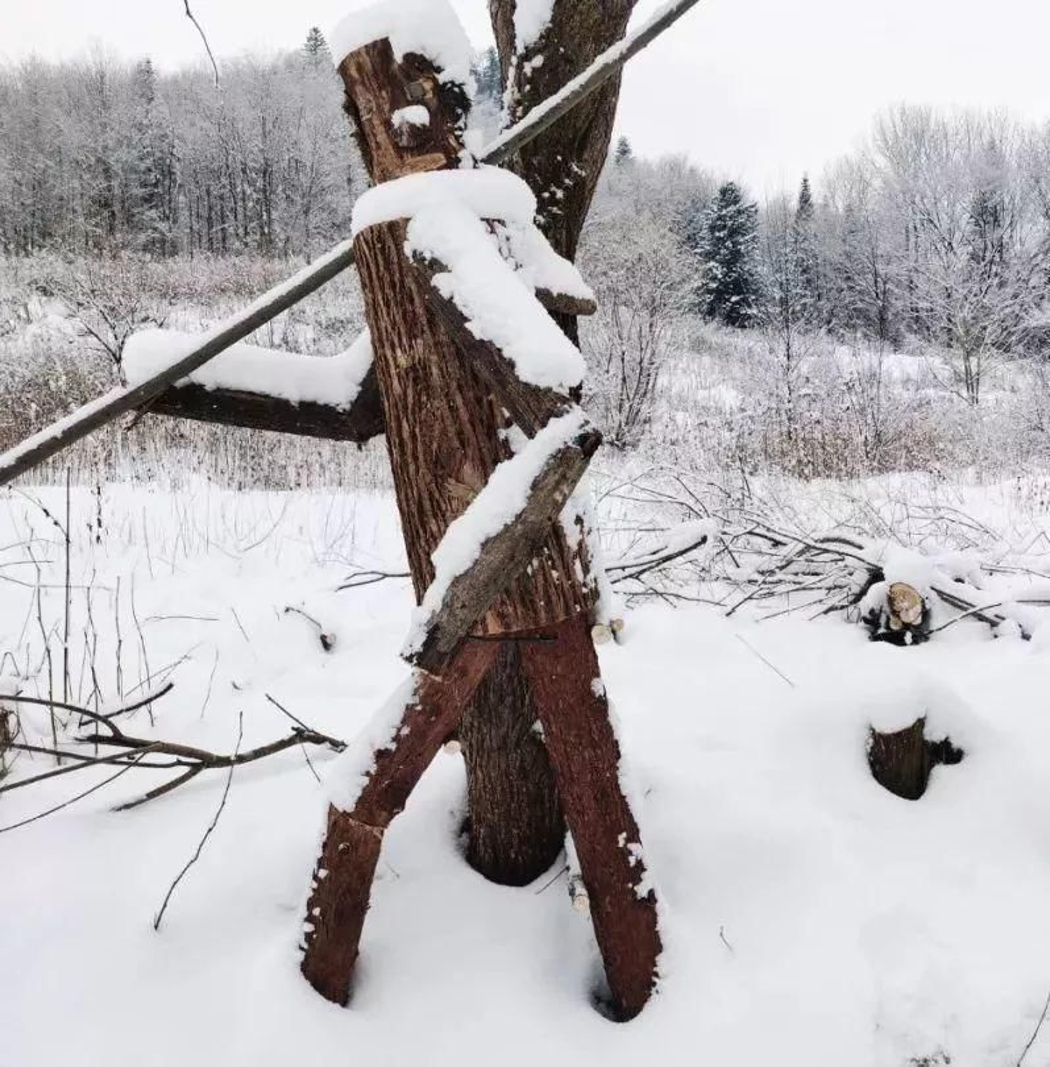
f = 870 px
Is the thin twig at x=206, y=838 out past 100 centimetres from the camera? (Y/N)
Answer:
Y.
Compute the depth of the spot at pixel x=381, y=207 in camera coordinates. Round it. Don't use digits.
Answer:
One hundred thirty-three centimetres.
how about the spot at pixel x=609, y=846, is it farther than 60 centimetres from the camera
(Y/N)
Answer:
Y.
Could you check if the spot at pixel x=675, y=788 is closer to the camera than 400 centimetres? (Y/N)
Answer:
Y.
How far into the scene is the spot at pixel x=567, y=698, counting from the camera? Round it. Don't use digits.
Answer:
One hundred forty-seven centimetres.
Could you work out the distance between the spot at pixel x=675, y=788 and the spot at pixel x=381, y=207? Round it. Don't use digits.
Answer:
One hundred thirty-three centimetres.
